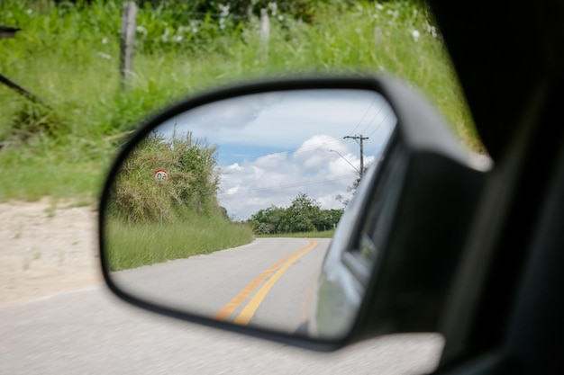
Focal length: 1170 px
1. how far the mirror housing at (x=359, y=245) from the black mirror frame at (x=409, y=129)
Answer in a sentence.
The 3D distance between the mirror housing at (x=359, y=245) and the black mirror frame at (x=409, y=129) comes to 3.5 inches.
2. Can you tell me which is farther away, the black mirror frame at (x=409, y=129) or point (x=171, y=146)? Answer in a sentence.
Between the black mirror frame at (x=409, y=129) and point (x=171, y=146), the object deeper in the scene is point (x=171, y=146).
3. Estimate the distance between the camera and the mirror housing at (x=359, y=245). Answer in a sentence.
The estimated depth of the mirror housing at (x=359, y=245) from the camera is 27.9 inches.
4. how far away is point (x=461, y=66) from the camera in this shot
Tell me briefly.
From the lens, point (x=461, y=66) is about 27.4 inches away.
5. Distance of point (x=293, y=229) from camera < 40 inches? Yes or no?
yes
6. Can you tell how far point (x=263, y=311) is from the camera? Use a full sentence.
The distance between the camera and point (x=263, y=311) comes out to 29.1 inches.
